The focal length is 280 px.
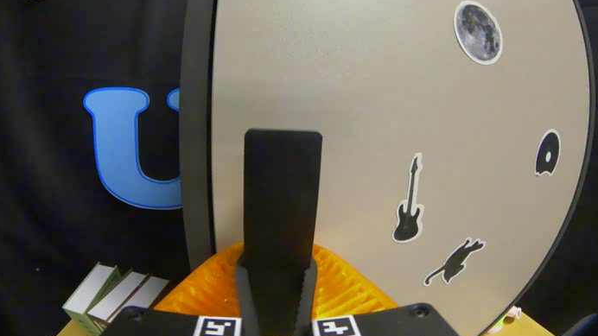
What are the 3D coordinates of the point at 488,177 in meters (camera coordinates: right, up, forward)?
(0.129, -0.013, 0.163)

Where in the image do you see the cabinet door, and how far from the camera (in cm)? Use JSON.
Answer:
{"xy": [394, 88], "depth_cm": 13.5}

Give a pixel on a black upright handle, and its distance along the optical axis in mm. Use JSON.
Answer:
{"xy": [283, 182], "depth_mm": 106}

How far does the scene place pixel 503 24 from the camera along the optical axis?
0.135m

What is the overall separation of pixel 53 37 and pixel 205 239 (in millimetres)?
817

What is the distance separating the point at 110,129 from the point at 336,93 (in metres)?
0.629

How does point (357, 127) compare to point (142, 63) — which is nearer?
point (357, 127)

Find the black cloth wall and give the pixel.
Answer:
[4, 148]

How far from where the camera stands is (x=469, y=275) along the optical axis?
19.1cm

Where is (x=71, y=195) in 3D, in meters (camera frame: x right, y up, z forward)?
(-0.609, -0.118, 0.588)

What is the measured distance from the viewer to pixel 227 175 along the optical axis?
0.447 feet

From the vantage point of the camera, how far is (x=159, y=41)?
52.1 cm

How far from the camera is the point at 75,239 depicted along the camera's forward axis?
60.7 cm

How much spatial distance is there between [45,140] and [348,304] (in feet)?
2.786

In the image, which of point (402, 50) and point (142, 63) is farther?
point (142, 63)

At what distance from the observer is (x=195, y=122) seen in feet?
0.420

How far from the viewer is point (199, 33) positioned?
0.116m

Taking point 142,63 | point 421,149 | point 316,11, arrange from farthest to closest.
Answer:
point 142,63, point 421,149, point 316,11

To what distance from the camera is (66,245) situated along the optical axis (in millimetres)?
604

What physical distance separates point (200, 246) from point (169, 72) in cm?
53.9
